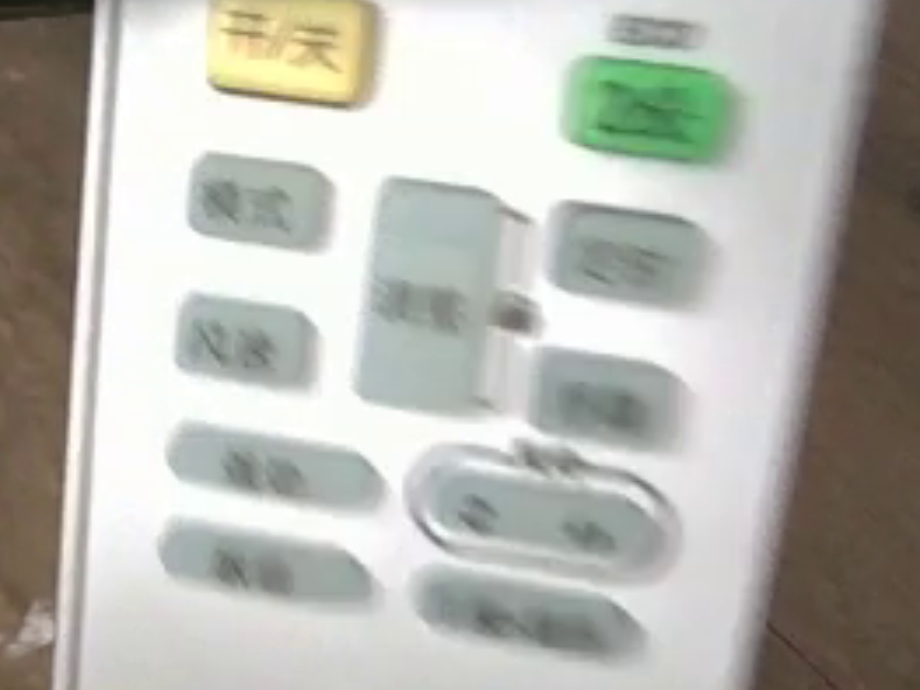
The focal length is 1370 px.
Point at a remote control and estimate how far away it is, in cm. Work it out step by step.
Pixel: (456, 257)
Edge pixels: (84, 217), (812, 356)
Size in the image = √((812 − 84)² + (356 − 217)²) = 741 px
True size ≈ 5.3 cm
Distance from the camera = focal length × true size ÷ size in the image = 1370 × 5.3 ÷ 741 = 9.8 cm
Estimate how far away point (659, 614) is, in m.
0.098
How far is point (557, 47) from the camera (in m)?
0.091
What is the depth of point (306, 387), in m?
0.100
